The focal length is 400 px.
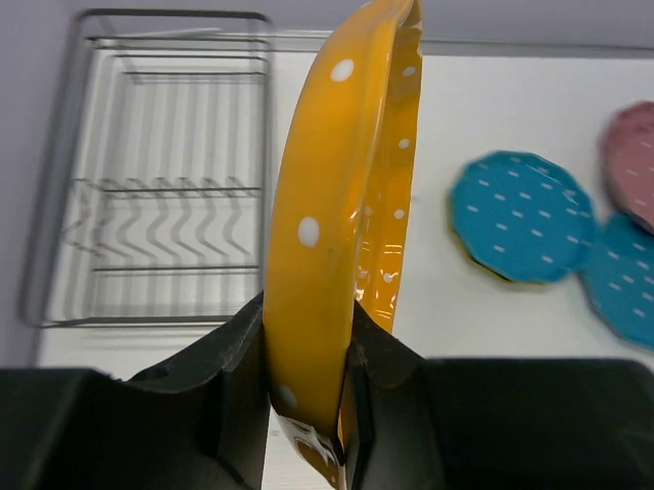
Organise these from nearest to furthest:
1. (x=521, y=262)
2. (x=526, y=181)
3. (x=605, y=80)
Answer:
1. (x=521, y=262)
2. (x=526, y=181)
3. (x=605, y=80)

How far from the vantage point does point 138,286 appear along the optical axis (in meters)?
0.517

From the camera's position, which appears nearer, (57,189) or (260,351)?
(260,351)

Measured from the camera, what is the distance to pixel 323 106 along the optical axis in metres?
0.097

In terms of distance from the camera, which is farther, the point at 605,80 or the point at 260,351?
the point at 605,80

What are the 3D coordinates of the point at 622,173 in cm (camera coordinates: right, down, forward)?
(42.3, -11.0, 55.6)

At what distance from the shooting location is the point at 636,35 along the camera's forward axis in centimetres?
66.2

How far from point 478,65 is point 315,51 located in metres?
0.268

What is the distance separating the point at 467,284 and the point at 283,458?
319mm

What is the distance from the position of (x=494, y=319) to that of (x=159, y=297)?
1.429 feet

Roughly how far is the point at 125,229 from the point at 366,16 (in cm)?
51.2

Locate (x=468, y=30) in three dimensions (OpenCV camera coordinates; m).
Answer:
(0.240, -0.364, 0.651)

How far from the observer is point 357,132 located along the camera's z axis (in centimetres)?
9.3

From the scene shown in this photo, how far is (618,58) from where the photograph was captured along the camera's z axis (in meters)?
0.663

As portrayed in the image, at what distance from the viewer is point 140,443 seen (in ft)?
0.142

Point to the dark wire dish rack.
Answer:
[174,188]

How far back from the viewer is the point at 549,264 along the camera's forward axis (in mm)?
511

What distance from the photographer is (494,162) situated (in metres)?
0.564
